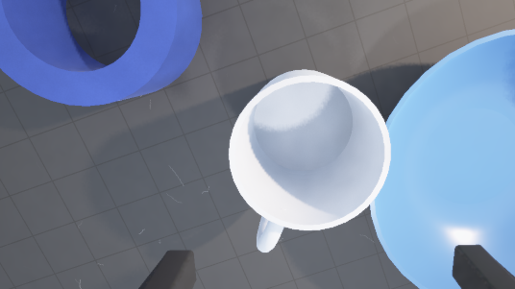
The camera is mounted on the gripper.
> find the forward offset of the roll of tape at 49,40 from the fingertips along the gripper's axis
I need it in m. Just the number.
0.097
> How far to go forward till I'm level with the bowl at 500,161 (m)? Just the number.
0.121
> Is the separation between the mug and the tool tip below 0.25 metres? True or false?
True
> Is the spot at 327,60 leftward or rightward of the gripper?
right
> What is the projected distance from the fingertips to the spot at 502,262 along the approach direction (m)? Just the number.
0.097
